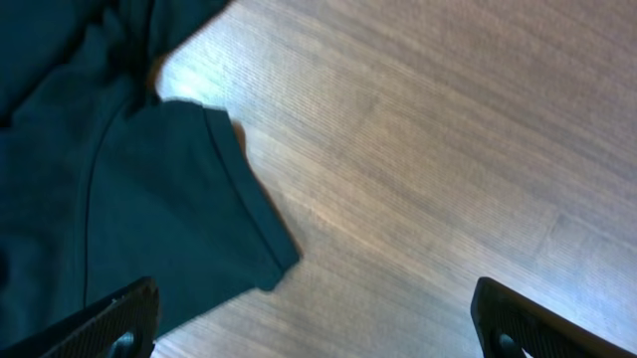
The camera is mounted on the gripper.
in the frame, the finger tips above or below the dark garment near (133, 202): below
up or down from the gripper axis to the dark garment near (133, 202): down
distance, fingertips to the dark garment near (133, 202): 16.4 cm
